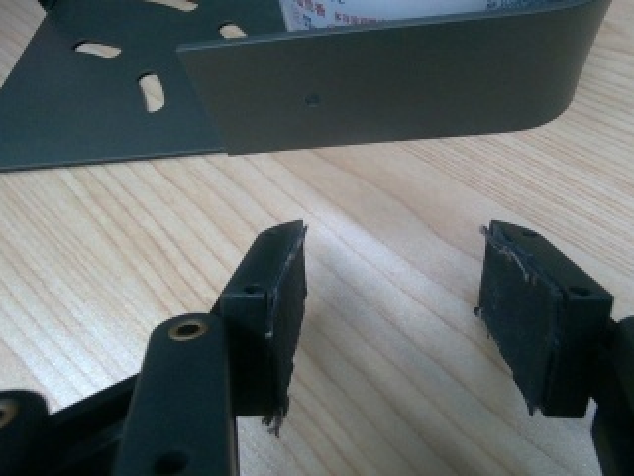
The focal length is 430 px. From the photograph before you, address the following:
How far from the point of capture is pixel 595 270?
0.11 m

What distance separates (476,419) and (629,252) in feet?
0.20

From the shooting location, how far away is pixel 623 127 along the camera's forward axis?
0.420 feet

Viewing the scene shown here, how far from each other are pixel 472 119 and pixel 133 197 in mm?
112

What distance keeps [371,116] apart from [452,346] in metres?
0.07

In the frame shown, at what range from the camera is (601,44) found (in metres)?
0.15

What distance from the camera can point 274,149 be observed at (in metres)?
0.14

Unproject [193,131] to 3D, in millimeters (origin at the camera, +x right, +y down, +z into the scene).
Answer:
(-43, -37, 155)

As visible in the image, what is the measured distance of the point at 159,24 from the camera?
195 millimetres

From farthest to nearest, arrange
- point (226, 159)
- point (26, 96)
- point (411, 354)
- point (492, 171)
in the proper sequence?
1. point (26, 96)
2. point (226, 159)
3. point (492, 171)
4. point (411, 354)

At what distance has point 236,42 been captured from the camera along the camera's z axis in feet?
0.37

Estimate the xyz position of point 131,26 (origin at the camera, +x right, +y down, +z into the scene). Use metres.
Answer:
(-0.082, -0.094, 0.198)

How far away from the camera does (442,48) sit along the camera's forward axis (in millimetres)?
110

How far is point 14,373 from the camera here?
0.396ft

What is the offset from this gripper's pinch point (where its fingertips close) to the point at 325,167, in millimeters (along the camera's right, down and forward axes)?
(-15, -29, 28)

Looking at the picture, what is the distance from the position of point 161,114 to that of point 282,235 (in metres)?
0.10

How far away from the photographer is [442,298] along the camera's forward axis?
110 mm

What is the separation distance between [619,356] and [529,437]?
0.04 meters

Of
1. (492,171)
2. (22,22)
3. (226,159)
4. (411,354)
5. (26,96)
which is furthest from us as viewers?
(22,22)

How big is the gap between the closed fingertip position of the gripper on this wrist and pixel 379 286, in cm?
0.8

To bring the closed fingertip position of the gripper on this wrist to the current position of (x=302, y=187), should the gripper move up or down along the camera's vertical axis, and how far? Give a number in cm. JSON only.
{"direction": "up", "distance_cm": 2.2}

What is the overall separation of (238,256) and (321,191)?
0.03m

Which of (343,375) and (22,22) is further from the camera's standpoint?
(22,22)

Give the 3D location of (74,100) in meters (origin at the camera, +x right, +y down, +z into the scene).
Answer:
(-0.095, -0.054, 0.176)

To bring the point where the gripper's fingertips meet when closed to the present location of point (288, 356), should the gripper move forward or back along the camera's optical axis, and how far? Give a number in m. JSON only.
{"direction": "back", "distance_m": 0.032}

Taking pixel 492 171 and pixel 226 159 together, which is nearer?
pixel 492 171
